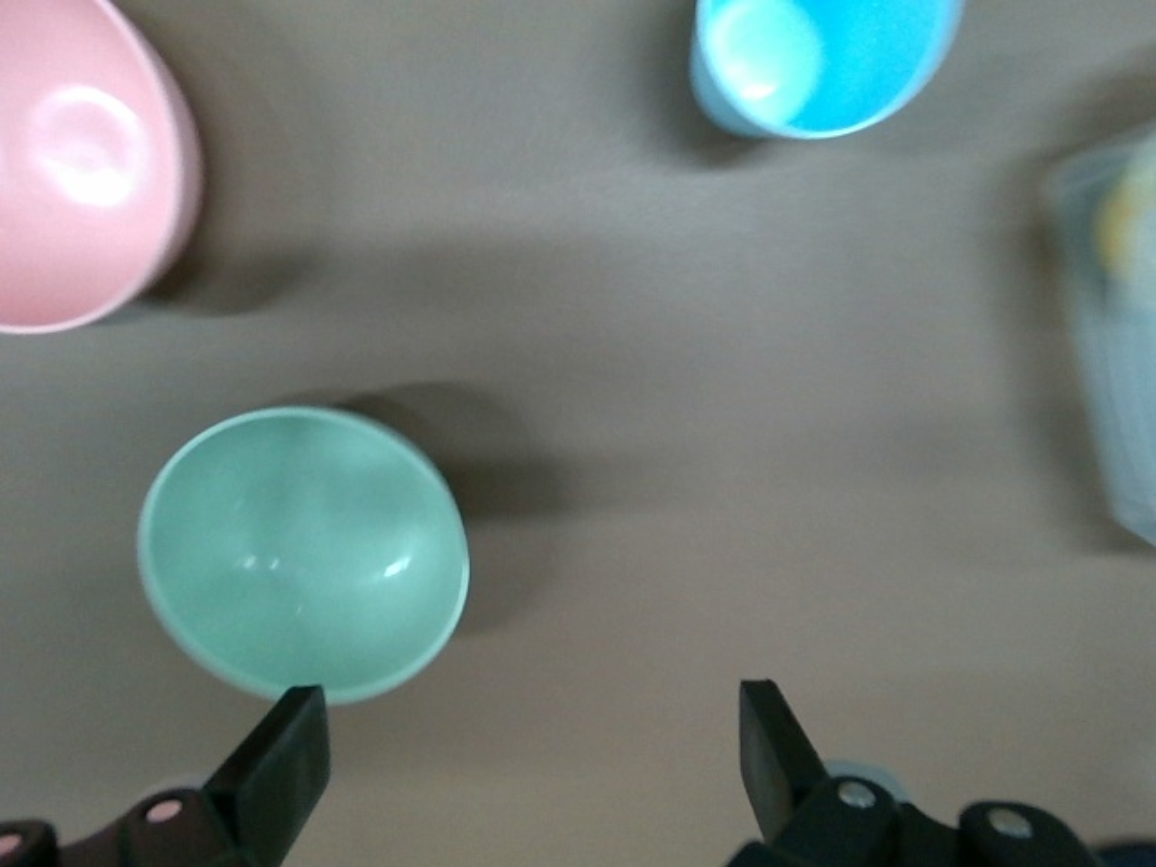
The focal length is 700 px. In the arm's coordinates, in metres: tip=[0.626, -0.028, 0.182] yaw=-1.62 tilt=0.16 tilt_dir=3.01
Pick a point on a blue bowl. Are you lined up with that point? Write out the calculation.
Blue bowl: pixel (781, 67)
Going straight down, the gripper lands at: (561, 453)
Gap right in the image ~ 0.095 m
Gap up in the image ~ 0.170 m
Image right, in the arm's axes = (cos(yaw), sin(yaw)) = (cos(-1.62), sin(-1.62)) = (-0.049, -0.999)
Image up, in the arm's axes = (-sin(yaw), cos(yaw)) = (0.999, -0.049)
Move = gap right * image right + gap up * image up = 0.095 * (-0.049, -0.999) + 0.170 * (0.999, -0.049) = (0.165, -0.103) m
Goal = tip + move = (0.626, -0.028) + (0.165, -0.103) = (0.791, -0.131) m
Length of the move = sqrt(0.165**2 + (-0.103)**2) = 0.195 m
Lined up (within 0.02 m)? 0.195 >= 0.02, so no
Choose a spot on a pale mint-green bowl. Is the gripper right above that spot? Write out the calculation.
Pale mint-green bowl: pixel (302, 551)
Going straight down, the gripper lands at: (561, 453)
Gap right in the image ~ -0.129 m
Gap up in the image ~ -0.045 m
Image right, in the arm's axes = (cos(yaw), sin(yaw)) = (cos(-1.62), sin(-1.62)) = (-0.049, -0.999)
Image up, in the arm's axes = (-sin(yaw), cos(yaw)) = (0.999, -0.049)
Move = gap right * image right + gap up * image up = -0.129 * (-0.049, -0.999) + (-0.045) * (0.999, -0.049) = (-0.039, 0.131) m
Goal = tip + move = (0.626, -0.028) + (-0.039, 0.131) = (0.587, 0.103) m
Length of the move = sqrt((-0.039)**2 + 0.131**2) = 0.137 m
Lined up (within 0.02 m)? 0.137 >= 0.02, so no
